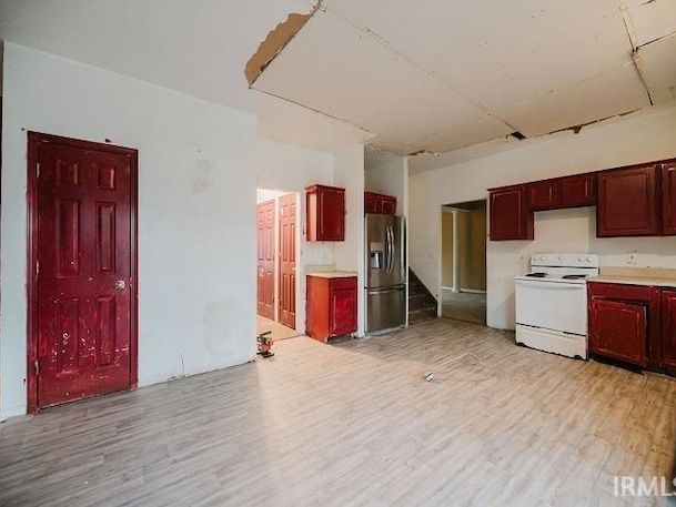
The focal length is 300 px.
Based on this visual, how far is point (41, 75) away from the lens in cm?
250

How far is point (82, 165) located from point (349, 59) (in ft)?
8.40

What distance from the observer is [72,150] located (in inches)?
103

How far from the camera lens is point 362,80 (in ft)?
9.67

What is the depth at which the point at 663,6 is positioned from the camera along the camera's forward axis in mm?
2062

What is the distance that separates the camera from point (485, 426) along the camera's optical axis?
88.1 inches

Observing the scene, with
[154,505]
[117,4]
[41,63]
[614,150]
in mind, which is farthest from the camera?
[614,150]

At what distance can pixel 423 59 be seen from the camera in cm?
264

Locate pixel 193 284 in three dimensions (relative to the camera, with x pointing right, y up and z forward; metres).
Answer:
(-1.57, -0.34, 3.22)

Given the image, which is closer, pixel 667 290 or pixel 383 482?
pixel 383 482

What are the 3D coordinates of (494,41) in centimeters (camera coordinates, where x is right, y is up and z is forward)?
(127, 172, 242)

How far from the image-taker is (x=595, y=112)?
144 inches

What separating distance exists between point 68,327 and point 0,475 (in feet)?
3.70

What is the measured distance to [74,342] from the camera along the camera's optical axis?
2612 millimetres

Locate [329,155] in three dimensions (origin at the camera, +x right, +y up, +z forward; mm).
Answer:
(-155, 1701, 5175)

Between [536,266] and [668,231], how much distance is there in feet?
4.90

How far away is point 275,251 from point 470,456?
4262mm

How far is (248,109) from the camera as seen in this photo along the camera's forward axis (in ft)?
11.5

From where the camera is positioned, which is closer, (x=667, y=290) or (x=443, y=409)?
(x=443, y=409)

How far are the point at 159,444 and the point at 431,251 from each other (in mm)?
5468

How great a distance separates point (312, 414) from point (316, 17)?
9.96 ft

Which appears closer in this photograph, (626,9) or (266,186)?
(626,9)

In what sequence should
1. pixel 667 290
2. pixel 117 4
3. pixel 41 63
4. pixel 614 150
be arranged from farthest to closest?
pixel 614 150 → pixel 667 290 → pixel 41 63 → pixel 117 4
